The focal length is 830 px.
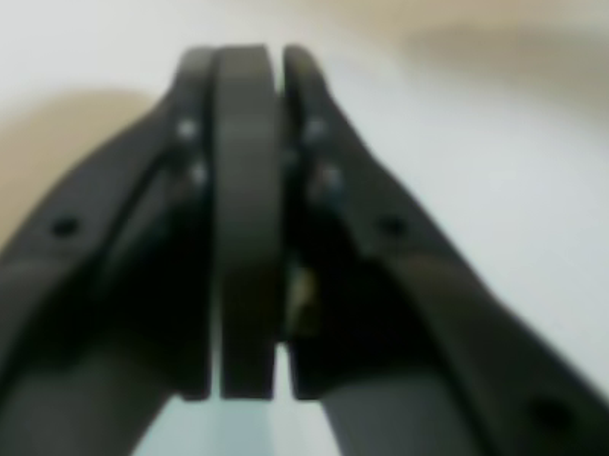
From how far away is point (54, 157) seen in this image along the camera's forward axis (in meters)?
0.13

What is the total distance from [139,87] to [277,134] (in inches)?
1.46

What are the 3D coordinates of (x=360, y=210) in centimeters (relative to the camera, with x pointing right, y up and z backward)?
(0.6, 0.2, -8.9)

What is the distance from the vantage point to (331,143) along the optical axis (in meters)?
0.10

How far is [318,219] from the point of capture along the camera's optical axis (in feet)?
0.31

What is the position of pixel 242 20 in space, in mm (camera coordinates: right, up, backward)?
(-10, 33, -129)

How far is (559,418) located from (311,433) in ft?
0.30

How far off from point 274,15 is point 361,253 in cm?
5.9

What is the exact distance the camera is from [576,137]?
145mm

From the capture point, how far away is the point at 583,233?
150 millimetres

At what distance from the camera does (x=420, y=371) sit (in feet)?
0.24

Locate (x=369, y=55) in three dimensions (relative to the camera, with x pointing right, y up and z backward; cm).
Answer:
(1.0, 2.8, -13.4)

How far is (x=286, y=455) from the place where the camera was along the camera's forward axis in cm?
15.2

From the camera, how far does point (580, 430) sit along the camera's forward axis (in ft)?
0.22

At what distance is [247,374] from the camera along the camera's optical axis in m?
0.10
